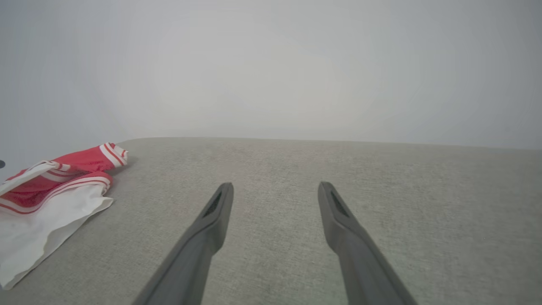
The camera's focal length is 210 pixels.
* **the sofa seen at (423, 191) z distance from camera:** 20.8 cm
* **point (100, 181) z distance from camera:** 30.6 cm
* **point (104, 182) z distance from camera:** 30.8 cm
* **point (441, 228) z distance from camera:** 16.9 cm
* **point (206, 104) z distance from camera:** 57.7 cm
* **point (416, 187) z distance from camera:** 21.5 cm
